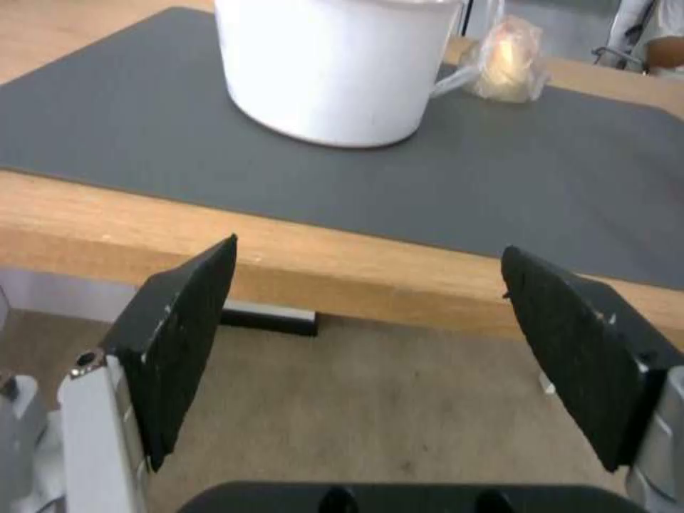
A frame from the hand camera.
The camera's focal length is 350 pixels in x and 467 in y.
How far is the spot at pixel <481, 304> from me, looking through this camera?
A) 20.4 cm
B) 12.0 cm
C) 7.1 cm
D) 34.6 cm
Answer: A
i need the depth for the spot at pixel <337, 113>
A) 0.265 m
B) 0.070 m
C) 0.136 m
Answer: A
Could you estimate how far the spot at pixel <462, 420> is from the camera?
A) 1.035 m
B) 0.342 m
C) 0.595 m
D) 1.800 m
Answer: A
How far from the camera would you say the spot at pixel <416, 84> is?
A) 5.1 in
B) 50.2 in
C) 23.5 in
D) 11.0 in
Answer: D
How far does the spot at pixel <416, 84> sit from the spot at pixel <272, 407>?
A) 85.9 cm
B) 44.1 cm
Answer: A
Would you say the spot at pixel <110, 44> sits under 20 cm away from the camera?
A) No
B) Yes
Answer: A
